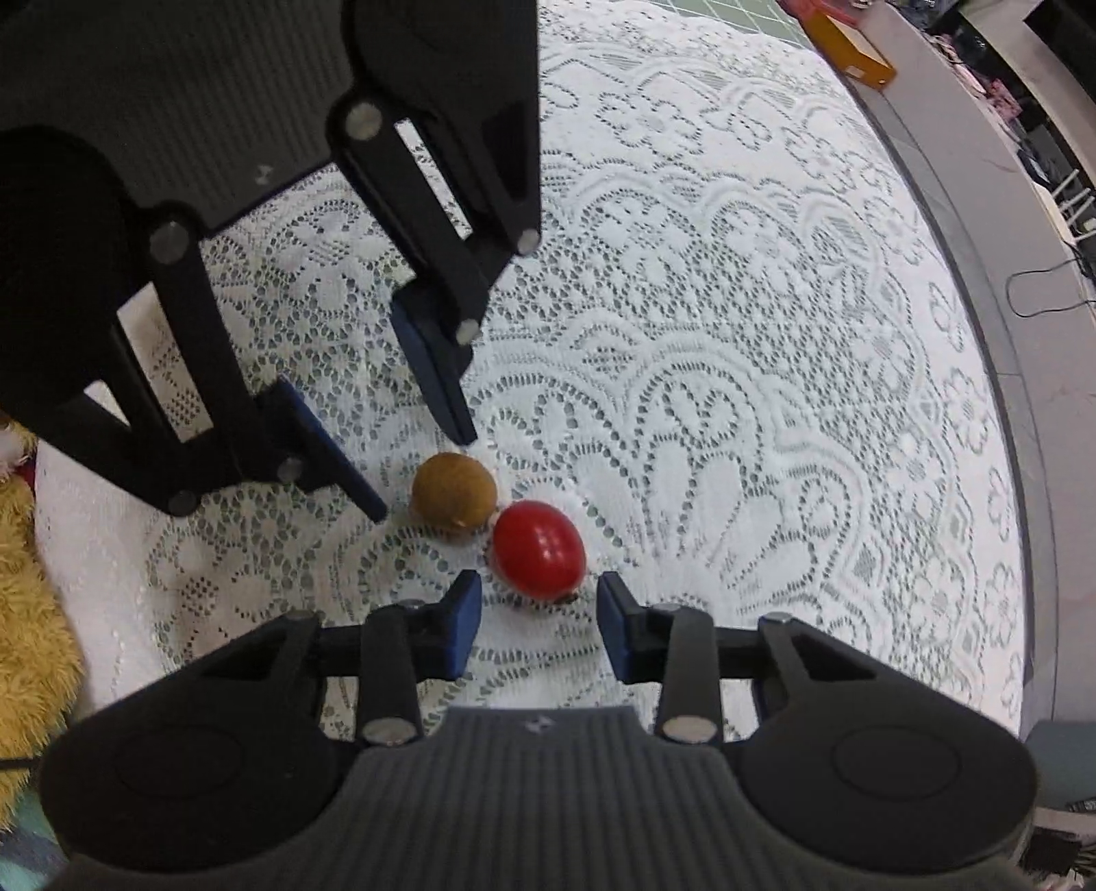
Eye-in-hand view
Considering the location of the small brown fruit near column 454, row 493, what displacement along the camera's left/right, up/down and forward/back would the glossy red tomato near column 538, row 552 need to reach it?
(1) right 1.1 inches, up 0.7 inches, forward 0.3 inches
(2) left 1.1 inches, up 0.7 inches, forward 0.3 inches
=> 2
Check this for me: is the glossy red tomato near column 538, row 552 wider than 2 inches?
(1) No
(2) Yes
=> 1
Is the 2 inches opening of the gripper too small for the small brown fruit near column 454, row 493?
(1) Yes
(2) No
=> 2
